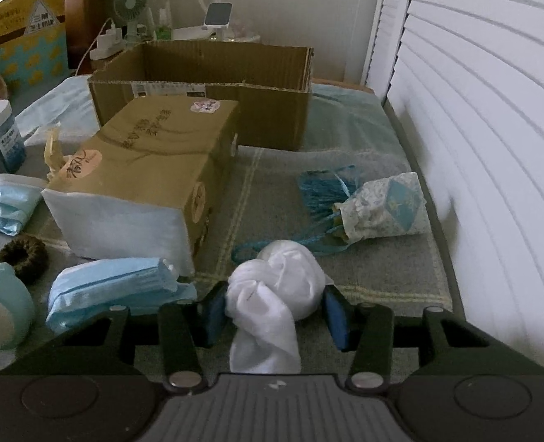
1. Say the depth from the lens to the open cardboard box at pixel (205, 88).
About 10 in.
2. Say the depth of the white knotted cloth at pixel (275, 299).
About 5 in.
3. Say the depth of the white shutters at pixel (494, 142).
About 7 in.
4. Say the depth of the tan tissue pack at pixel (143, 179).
About 6 in.
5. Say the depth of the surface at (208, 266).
About 7 in.
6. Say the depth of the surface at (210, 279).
About 7 in.
